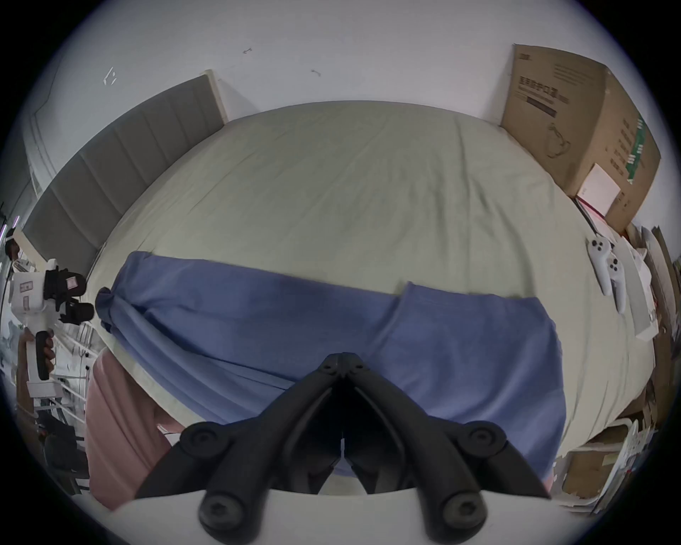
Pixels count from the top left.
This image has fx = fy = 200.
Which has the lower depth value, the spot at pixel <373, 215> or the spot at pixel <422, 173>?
spot at pixel <373, 215>
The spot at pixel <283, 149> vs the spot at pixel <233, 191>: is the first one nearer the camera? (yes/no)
no
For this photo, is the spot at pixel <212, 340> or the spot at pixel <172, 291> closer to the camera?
spot at pixel <212, 340>
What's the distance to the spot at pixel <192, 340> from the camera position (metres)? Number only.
0.175
